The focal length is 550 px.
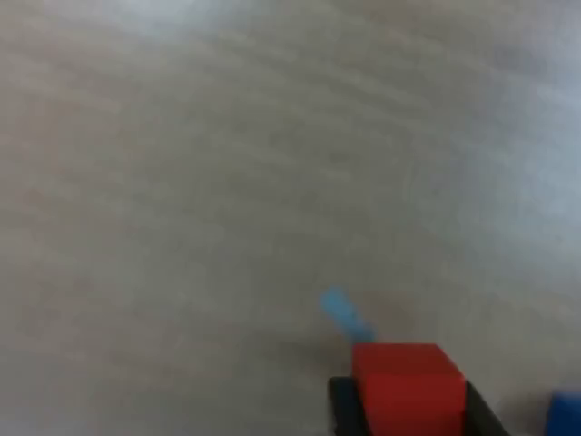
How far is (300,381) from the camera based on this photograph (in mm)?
181

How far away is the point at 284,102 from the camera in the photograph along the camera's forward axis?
167mm

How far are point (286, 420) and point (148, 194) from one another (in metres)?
0.085

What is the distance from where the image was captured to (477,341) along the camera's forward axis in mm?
184

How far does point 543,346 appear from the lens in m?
0.186

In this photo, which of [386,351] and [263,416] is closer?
[386,351]

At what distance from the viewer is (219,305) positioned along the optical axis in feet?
0.574

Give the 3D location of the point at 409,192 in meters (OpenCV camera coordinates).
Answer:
(0.038, -0.009, 0.175)

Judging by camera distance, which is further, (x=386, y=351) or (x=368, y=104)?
(x=368, y=104)

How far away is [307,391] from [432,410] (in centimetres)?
6.0

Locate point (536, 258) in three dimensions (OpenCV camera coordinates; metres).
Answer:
(0.080, 0.013, 0.181)

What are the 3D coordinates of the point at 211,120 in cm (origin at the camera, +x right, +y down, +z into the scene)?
(-2.3, -3.0, 16.6)

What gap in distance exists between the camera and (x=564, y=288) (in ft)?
0.603

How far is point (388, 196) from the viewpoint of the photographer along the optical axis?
0.174 metres

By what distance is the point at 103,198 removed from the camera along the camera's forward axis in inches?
6.58

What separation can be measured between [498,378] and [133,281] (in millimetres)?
123

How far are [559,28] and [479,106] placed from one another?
0.110ft

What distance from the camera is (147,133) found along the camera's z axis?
0.165m

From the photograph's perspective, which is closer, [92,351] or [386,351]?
[386,351]

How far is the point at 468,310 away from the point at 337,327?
4.3 cm

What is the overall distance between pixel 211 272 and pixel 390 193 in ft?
0.201
